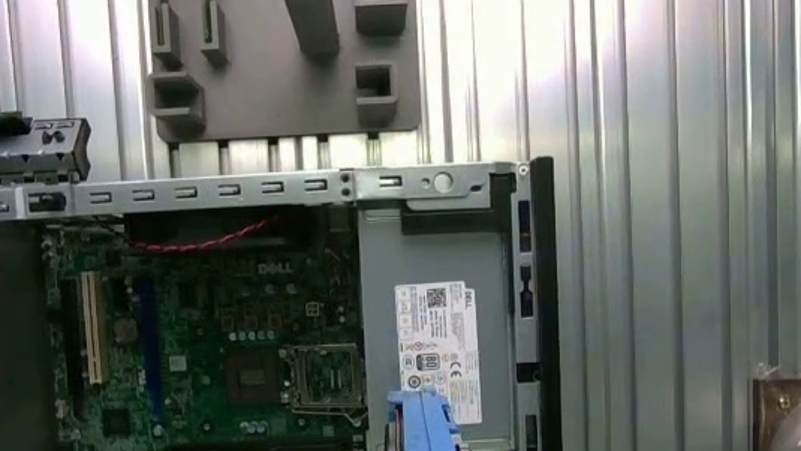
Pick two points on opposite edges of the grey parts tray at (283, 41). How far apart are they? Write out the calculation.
True size ≈ 19.9 cm
Edges: (151, 44), (416, 44)
Size in pixels = 416 - 151 = 265 px
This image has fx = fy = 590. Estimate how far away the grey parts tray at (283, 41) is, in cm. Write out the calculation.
Depth = focal length × true size / size in pixels = 590 × 19.9 / 265 = 44.3 cm
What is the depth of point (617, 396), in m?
0.479
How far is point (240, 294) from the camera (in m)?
0.456
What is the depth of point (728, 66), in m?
0.466
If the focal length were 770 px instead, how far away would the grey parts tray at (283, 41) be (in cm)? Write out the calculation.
Depth = focal length × true size / size in pixels = 770 × 19.9 / 265 = 57.8 cm
